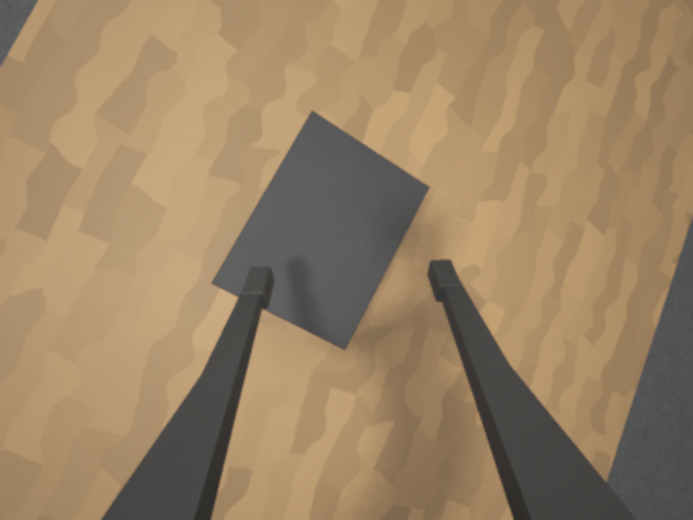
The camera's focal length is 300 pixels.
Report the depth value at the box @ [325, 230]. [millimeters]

About 180 millimeters from the camera.

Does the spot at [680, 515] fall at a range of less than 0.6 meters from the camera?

No

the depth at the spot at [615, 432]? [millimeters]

About 299 millimeters.

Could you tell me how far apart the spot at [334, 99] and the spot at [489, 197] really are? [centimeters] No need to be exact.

It comes to 16 centimeters.

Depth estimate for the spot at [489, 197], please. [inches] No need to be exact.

Depth: 11 inches.

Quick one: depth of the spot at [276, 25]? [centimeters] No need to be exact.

The spot at [276, 25] sits about 23 centimeters away.

